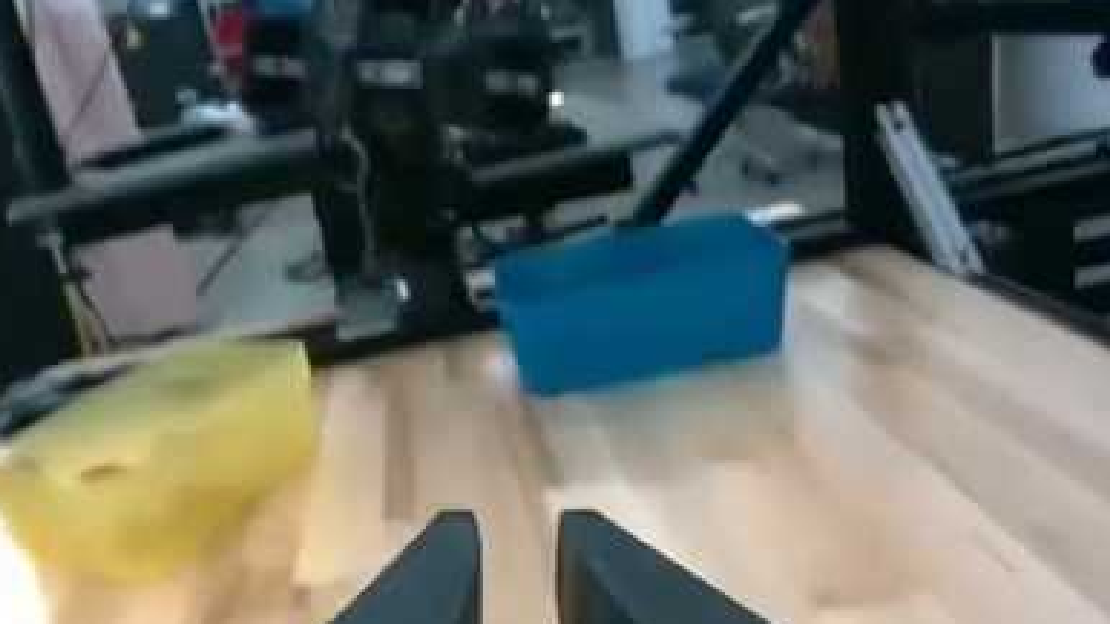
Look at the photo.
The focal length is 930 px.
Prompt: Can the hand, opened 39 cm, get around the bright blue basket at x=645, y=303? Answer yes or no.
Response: Yes

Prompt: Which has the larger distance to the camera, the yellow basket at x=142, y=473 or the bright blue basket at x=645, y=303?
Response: Looks like the bright blue basket.

